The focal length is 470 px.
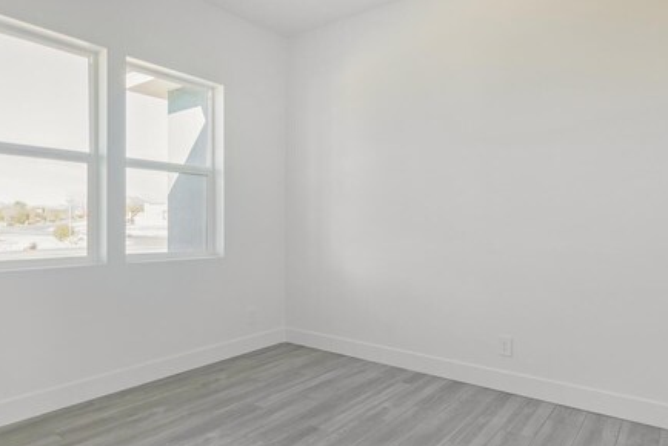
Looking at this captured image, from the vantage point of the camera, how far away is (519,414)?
2.90 meters

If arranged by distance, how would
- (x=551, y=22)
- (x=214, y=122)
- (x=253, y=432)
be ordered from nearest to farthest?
(x=253, y=432), (x=551, y=22), (x=214, y=122)

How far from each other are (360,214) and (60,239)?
223 centimetres

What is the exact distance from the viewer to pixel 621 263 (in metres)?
2.88

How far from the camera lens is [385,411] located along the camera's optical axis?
9.49 feet

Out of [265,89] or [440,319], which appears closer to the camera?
[440,319]

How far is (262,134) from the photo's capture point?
425 cm

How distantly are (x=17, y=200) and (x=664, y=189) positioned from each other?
374 cm

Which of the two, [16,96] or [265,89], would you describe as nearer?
[16,96]

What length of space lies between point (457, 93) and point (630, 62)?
3.45ft

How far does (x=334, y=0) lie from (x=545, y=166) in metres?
2.05

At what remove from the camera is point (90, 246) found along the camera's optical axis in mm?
3091

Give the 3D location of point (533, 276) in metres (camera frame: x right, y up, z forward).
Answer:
(1.31, -0.35, 3.18)

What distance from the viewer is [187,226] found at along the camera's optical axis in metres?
3.78

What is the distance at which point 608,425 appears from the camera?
2.78 metres

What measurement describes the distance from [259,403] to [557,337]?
6.36ft

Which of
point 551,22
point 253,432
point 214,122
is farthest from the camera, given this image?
point 214,122

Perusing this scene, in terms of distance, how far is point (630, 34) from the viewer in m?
2.83

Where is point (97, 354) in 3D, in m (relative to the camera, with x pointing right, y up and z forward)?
(-1.54, -0.86, 3.04)

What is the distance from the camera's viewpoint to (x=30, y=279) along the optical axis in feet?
8.84

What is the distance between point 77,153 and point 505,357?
315cm

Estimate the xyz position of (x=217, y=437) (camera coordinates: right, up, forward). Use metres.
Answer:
(-0.62, -1.13, 2.49)

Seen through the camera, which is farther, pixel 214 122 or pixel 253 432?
pixel 214 122
